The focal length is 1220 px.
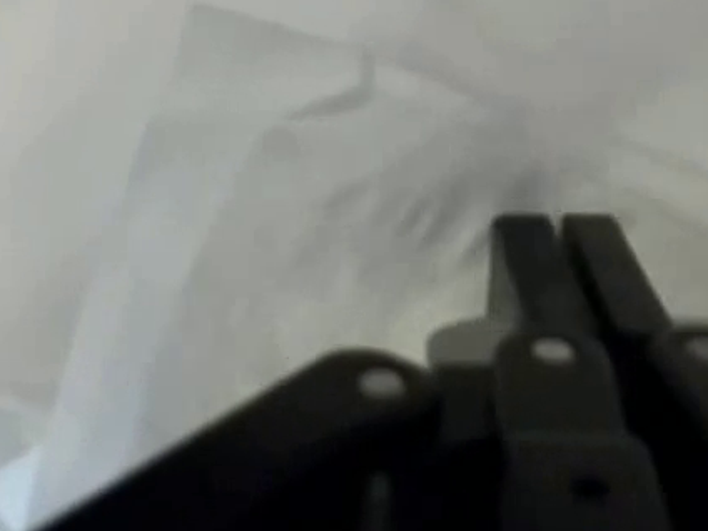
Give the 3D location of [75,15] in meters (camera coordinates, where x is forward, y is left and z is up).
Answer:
(0.212, 0.049, 0.044)

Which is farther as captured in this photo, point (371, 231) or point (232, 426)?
point (371, 231)

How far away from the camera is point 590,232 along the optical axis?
0.16 meters

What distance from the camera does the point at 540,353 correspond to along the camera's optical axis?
0.13 meters

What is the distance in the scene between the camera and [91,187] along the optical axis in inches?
8.75

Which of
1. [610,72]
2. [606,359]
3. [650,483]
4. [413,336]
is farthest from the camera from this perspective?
[413,336]

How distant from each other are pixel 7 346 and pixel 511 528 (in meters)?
0.17

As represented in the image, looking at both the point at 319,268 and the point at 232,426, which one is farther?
the point at 319,268

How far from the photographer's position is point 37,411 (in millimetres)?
242

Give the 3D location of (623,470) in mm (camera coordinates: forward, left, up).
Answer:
(102, -22, -16)

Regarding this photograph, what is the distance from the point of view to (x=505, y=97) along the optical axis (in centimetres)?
18.8

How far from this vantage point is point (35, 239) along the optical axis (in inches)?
9.07

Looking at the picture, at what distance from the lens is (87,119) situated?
21.7cm

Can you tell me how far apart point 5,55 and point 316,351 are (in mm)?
79

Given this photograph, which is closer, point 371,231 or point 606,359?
point 606,359

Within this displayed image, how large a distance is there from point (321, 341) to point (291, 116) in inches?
1.50

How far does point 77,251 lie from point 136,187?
2.1 cm

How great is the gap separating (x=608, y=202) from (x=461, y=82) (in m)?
0.03

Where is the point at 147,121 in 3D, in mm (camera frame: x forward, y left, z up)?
(213, 36, 25)

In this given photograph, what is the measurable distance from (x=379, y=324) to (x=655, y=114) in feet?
0.18

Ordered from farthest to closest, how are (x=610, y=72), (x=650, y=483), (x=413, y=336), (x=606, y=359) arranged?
(x=413, y=336) → (x=610, y=72) → (x=606, y=359) → (x=650, y=483)

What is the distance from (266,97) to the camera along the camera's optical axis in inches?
7.91

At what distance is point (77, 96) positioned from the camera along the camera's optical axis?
0.22 metres
